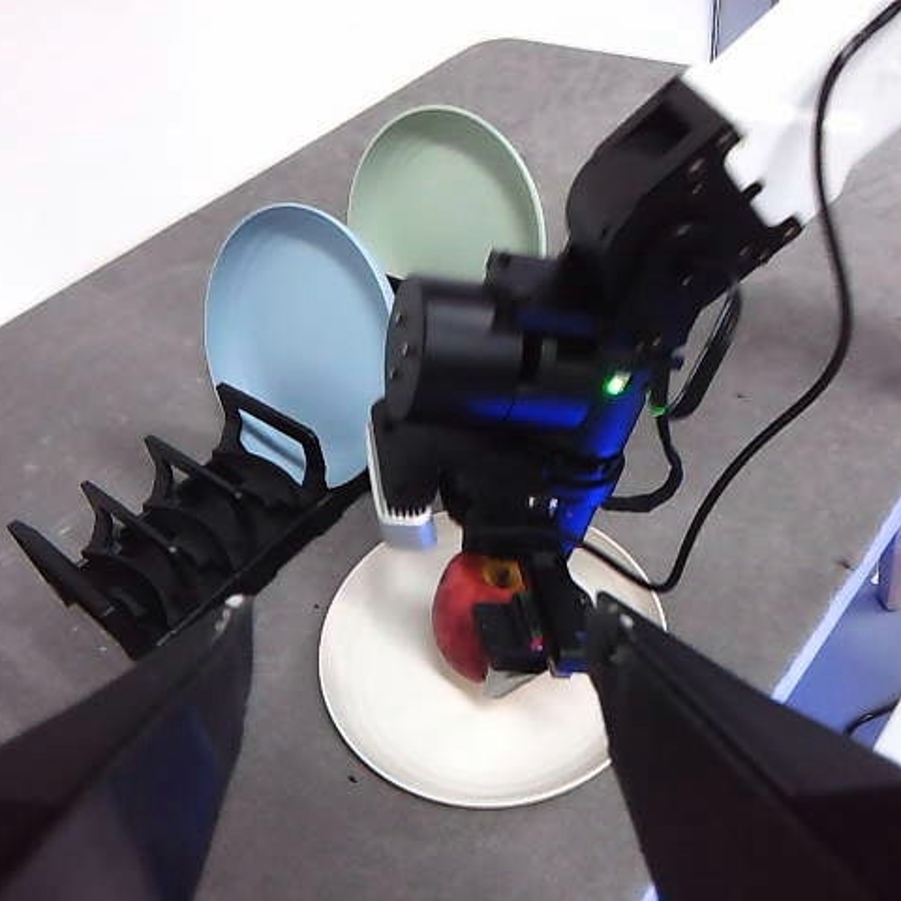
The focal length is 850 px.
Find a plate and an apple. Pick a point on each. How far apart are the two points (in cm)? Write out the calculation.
Plate: pixel (389, 693), depth ≈ 50.3 cm
Apple: pixel (462, 610), depth ≈ 46.1 cm
Difference across the image ≈ 7.0 cm
Depth difference = 50.3 − 46.1 = 4.2 cm
Straight-line distance = √(difference across the image² + depth difference²) = √(7.0² + 4.2²) = 8.2 cm
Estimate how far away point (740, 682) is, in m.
0.101
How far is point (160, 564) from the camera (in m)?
0.580
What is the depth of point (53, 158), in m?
0.840
